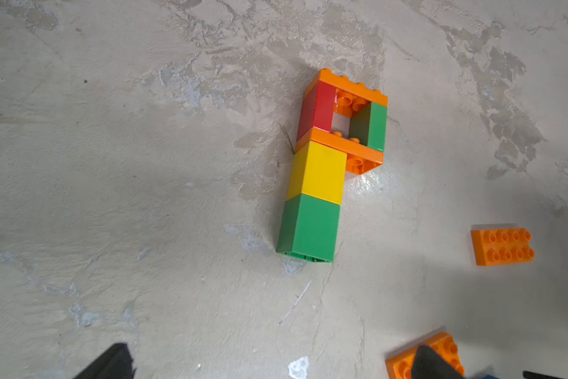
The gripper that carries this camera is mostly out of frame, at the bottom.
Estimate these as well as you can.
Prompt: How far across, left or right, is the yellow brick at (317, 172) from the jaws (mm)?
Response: 32 right

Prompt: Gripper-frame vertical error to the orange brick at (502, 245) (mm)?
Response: 78 down

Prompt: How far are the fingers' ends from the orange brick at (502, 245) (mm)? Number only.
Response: 287

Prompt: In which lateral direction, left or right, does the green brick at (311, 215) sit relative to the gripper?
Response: right

